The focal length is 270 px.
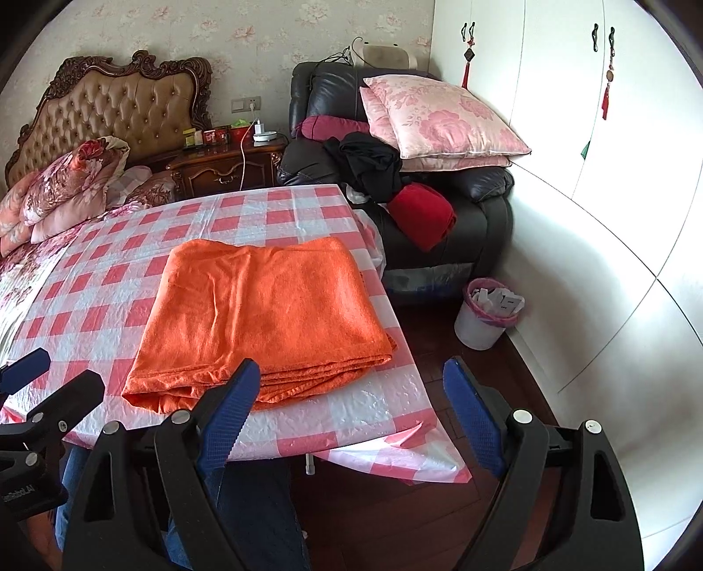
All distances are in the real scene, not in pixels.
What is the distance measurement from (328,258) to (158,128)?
157.8cm

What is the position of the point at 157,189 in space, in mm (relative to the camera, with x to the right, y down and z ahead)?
(-956, -495, 1001)

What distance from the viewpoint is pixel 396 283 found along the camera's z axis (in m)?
0.994

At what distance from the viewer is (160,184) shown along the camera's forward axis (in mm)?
1049

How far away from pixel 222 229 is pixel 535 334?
111.5 centimetres

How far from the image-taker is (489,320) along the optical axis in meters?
0.895

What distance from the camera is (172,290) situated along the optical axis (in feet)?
0.994

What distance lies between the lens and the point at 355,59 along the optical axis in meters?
0.984

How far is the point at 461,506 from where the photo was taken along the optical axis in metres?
0.597

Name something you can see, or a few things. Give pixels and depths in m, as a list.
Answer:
- folded pants (259, 316): 0.298 m
- white bin (483, 316): 0.900 m
- black leather armchair (480, 227): 0.900 m

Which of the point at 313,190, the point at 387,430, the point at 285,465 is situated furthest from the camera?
the point at 313,190

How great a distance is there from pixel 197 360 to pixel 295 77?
1416mm

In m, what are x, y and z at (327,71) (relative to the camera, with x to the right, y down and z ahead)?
(-0.124, -1.048, 0.974)

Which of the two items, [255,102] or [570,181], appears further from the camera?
[255,102]

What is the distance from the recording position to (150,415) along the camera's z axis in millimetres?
212

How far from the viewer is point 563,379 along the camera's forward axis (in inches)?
29.72

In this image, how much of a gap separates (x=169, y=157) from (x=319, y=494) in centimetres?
177.4

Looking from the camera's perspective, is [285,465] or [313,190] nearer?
[285,465]
